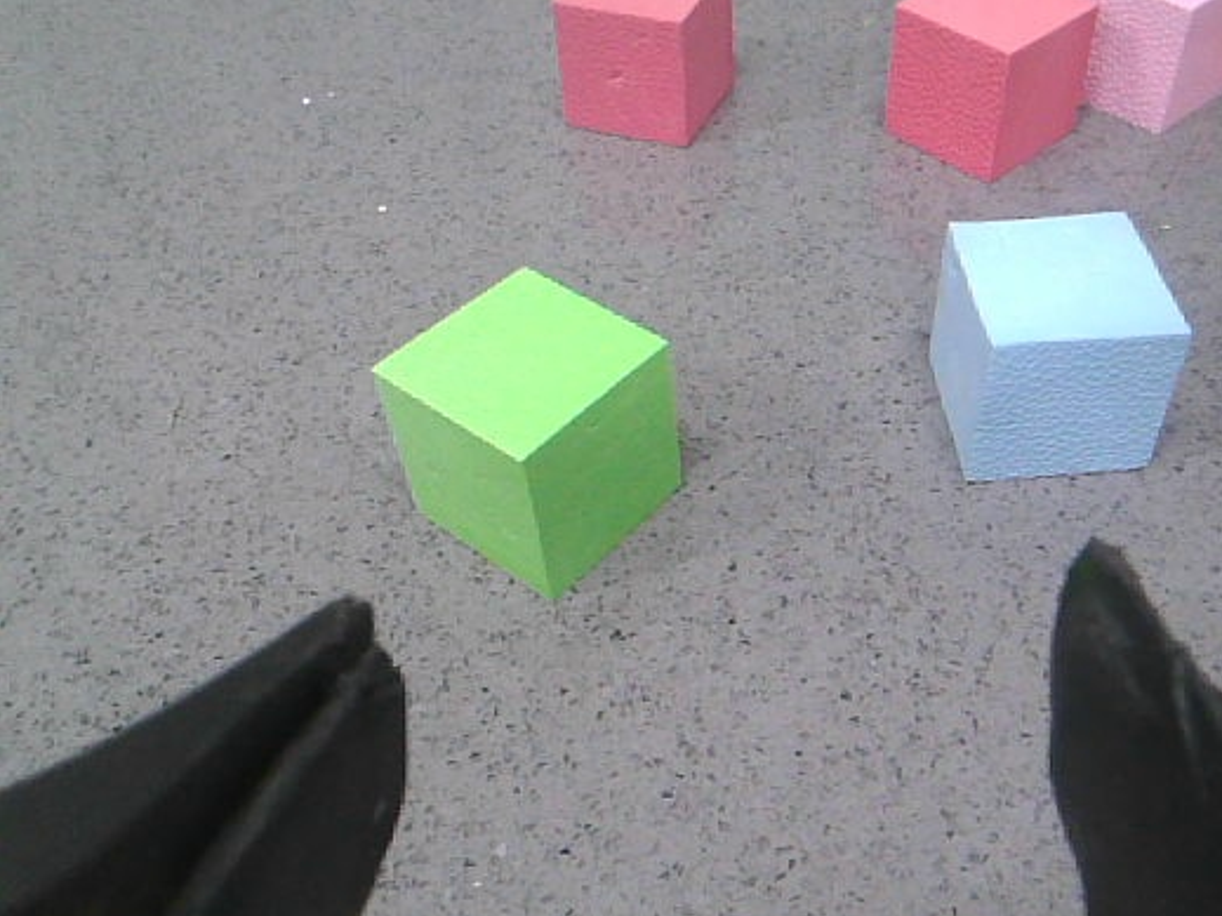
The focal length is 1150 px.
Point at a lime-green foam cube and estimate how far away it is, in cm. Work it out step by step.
Position in the image: (528, 403)
Opposite edges: (448, 318), (635, 526)
Apparent size = √((635 − 448)² + (526 − 318)²) = 280 px
Physical size ≈ 8.3 cm
Depth = focal length × physical size / apparent size = 1150 × 8.3 / 280 = 34.1 cm
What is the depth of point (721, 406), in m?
0.400
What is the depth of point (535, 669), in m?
0.325
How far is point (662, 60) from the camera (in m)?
0.487
